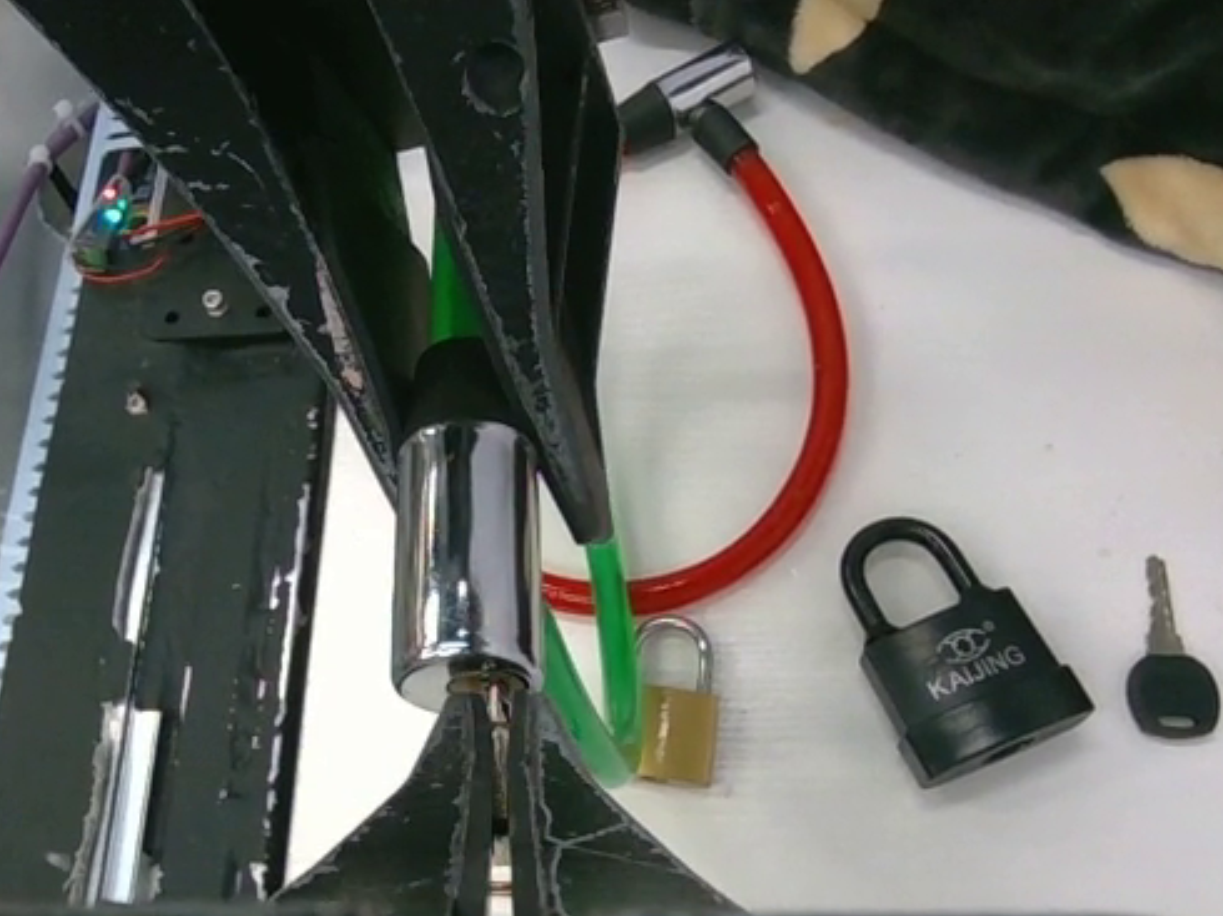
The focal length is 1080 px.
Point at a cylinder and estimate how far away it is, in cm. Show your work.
Position in the image: (465, 620)
Edges: (395, 566), (537, 566)
Size in pixels = 537 − 395 = 142 px
Real size ≈ 2.0 cm
Depth = focal length × real size ÷ size in pixels = 1080 × 2.0 ÷ 142 = 15.2 cm
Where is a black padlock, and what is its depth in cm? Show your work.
Position in the image: (982, 695)
Edges: (893, 520), (1010, 754)
Size in pixels = √((1010 − 893)² + (754 − 520)²) = 262 px
Real size ≈ 8.9 cm
Depth = focal length × real size ÷ size in pixels = 1080 × 8.9 ÷ 262 = 36.7 cm
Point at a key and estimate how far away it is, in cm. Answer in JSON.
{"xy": [1171, 690], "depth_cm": 34.7}
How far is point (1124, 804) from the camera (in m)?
0.343
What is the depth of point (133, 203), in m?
0.476
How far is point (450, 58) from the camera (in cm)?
13.3
